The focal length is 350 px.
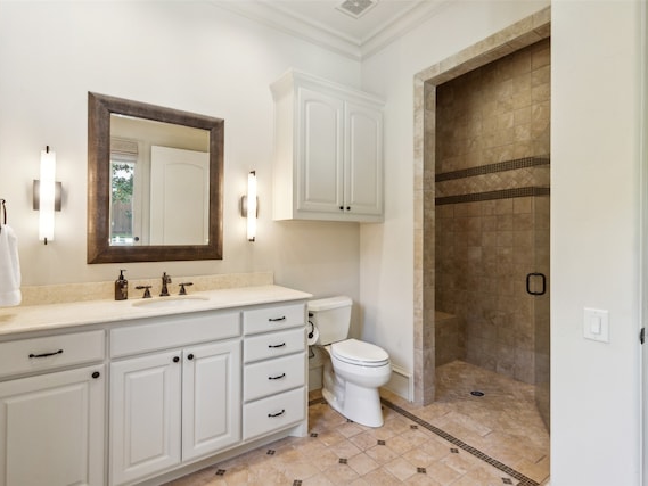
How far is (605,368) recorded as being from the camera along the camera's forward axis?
1.31m

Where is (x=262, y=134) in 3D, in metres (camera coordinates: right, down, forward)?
(-0.48, -0.84, 2.69)

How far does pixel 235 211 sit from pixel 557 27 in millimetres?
2084

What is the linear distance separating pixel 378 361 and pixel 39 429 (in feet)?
5.95

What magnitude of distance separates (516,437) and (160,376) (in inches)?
87.4

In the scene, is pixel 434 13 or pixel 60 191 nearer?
pixel 60 191

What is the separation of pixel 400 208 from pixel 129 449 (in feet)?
7.72

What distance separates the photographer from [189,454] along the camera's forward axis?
72.4 inches

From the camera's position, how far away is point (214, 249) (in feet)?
8.10

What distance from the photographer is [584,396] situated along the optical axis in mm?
1363

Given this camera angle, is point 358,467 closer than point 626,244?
No

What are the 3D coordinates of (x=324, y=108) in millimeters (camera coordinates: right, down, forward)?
(-1, -1025, 2652)

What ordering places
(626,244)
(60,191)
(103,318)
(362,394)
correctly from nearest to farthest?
(626,244)
(103,318)
(60,191)
(362,394)

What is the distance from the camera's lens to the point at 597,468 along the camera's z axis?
133cm

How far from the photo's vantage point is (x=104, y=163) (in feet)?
6.82

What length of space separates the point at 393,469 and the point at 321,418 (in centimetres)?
69

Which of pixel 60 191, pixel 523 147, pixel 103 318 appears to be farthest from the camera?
pixel 523 147

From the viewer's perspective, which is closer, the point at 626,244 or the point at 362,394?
the point at 626,244

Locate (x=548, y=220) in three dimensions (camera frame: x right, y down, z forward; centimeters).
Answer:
(153, -16, 239)

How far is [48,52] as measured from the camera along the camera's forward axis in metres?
1.94

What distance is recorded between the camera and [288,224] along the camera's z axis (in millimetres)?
2834

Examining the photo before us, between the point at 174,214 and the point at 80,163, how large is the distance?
23.3 inches

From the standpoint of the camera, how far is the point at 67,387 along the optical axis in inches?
60.6
